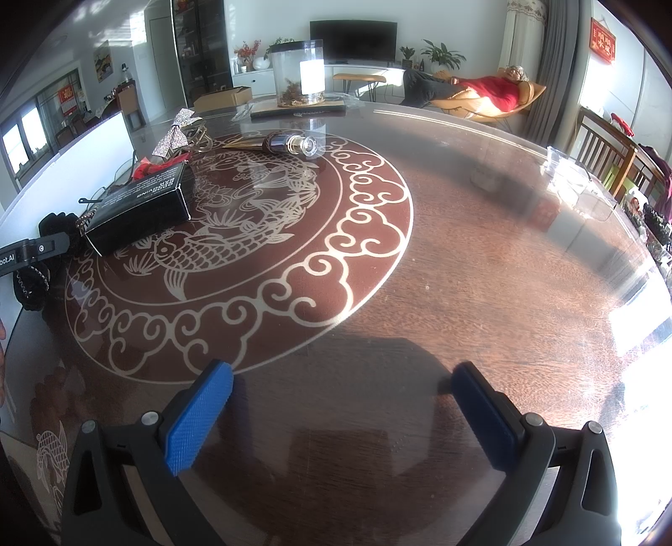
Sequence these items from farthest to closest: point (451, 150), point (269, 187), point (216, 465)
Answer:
point (451, 150) > point (269, 187) > point (216, 465)

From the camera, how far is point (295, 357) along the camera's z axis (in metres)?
0.119

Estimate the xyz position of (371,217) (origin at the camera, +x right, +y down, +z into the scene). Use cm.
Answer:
(2.2, -5.1, 17.8)

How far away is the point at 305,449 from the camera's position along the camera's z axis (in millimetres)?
94

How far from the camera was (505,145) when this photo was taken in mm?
307

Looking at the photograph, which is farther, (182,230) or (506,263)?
(182,230)

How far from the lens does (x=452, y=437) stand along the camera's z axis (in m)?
0.095

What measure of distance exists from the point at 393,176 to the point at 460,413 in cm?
19.6

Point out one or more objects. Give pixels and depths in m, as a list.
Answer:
- glossy brown counter (483,273): 0.149 m
- black carton (143,209): 0.152 m
- pale fish-and-cloud medallion (260,268): 0.151 m

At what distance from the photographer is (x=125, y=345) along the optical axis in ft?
0.383

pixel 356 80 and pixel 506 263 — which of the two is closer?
pixel 506 263

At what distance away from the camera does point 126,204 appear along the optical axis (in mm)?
148

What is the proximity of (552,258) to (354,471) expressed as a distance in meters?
0.211

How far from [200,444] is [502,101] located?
2.020 m

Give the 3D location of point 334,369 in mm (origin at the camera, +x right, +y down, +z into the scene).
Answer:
(-3, 37, 116)

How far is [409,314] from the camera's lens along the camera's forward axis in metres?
0.133

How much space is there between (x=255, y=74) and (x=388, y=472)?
10.648ft

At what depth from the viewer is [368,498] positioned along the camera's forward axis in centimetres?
8.0
